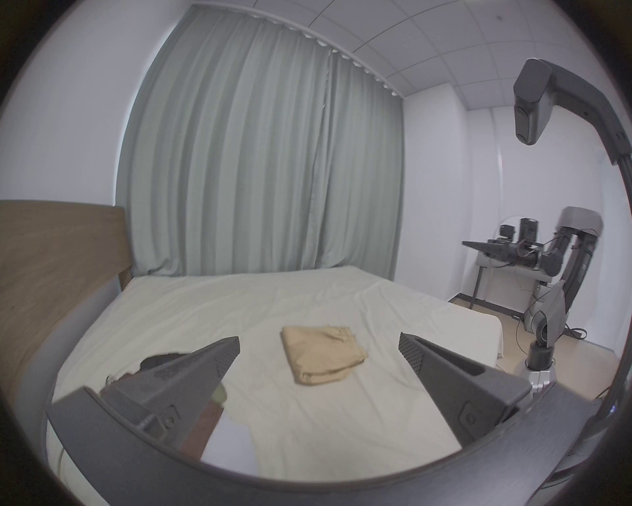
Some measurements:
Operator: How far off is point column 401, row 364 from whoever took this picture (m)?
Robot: About 0.477 metres
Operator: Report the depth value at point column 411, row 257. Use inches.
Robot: About 83.2 inches
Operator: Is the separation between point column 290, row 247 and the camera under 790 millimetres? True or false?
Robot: False
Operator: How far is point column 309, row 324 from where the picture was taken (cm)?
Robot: About 69.3 centimetres
